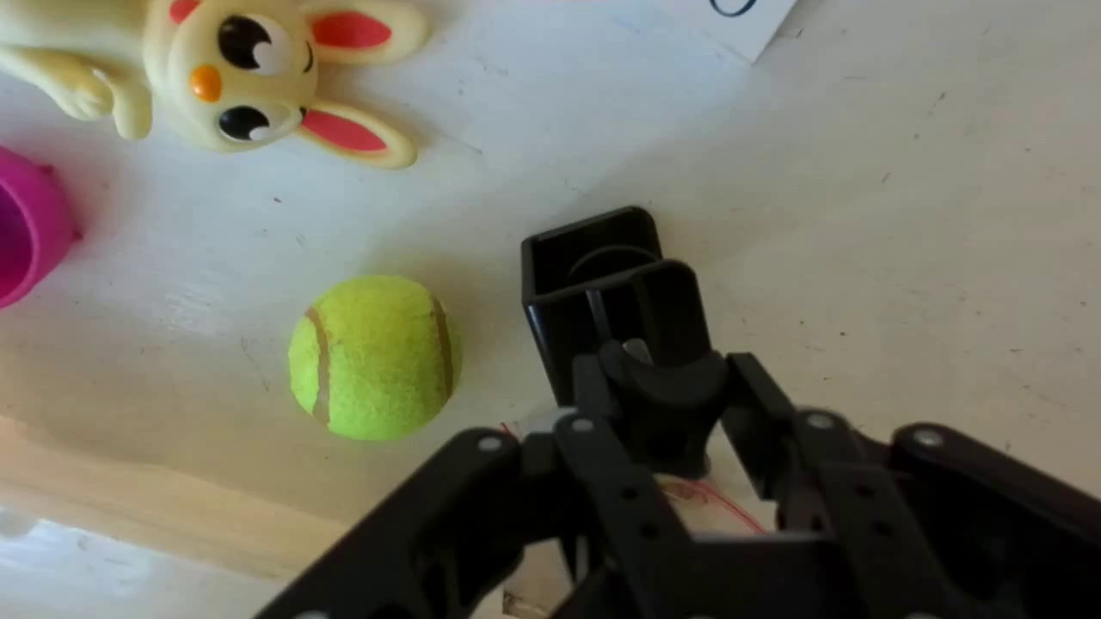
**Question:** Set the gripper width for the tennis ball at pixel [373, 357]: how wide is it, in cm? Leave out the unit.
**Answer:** 6

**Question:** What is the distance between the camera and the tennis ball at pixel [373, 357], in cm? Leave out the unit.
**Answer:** 21

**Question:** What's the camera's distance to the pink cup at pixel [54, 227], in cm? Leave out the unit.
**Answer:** 22

